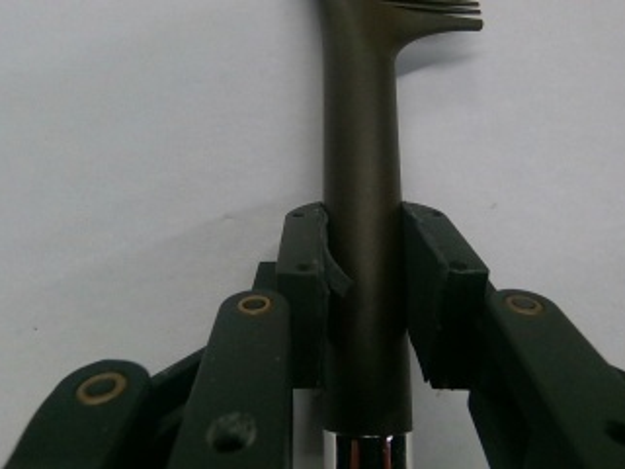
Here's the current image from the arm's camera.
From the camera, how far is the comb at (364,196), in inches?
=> 3.4
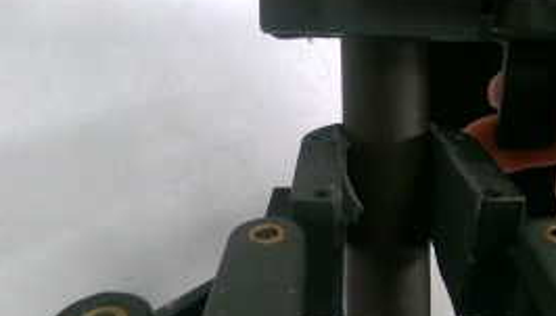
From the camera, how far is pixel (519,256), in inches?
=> 2.6
